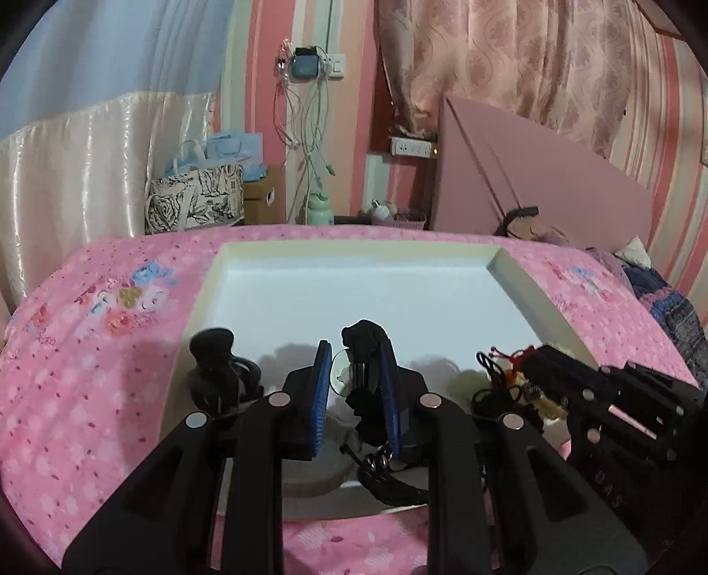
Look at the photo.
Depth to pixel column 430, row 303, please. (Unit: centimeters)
26.2 centimeters
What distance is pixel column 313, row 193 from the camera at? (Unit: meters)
0.957 meters
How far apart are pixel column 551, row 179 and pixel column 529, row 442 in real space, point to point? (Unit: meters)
1.258 meters
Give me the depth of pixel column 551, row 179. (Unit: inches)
35.1 inches
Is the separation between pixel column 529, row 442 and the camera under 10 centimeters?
yes
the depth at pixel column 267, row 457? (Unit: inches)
2.2 inches
